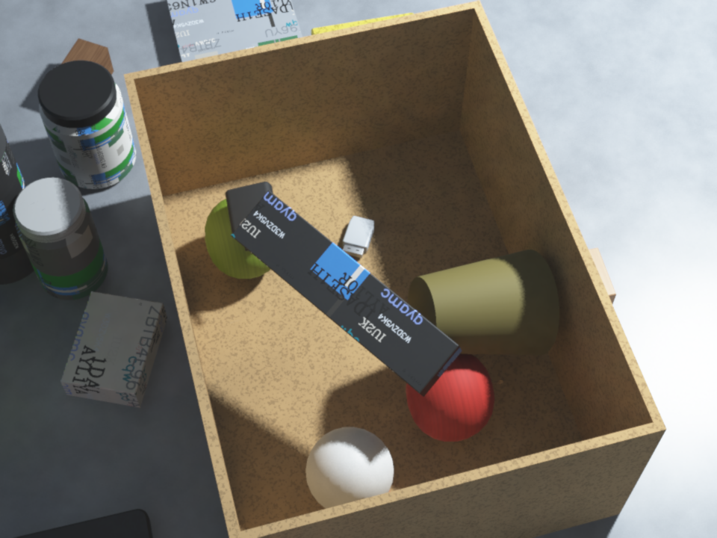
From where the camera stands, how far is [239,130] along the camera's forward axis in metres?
1.063

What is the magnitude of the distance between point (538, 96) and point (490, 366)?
11.75 inches

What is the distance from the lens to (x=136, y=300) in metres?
1.031

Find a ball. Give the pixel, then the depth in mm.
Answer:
(348, 467), 894 mm

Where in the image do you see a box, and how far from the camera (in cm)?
(346,293), 89.2 cm

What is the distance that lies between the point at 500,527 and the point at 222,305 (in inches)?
12.34

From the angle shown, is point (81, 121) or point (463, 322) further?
point (81, 121)

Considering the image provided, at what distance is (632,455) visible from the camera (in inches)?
33.34

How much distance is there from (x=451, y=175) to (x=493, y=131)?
9.7cm

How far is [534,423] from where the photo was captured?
3.283 ft

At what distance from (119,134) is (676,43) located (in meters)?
0.556

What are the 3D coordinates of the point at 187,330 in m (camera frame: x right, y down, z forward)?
(-0.121, 0.043, 0.856)

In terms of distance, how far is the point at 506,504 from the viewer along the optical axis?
86.3cm

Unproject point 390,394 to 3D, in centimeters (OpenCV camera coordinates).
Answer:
(2.6, 10.5, 101.4)

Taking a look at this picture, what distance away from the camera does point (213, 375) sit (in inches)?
40.25

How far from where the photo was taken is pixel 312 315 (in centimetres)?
105.2

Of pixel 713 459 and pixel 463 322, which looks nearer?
pixel 463 322

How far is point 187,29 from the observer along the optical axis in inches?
46.78
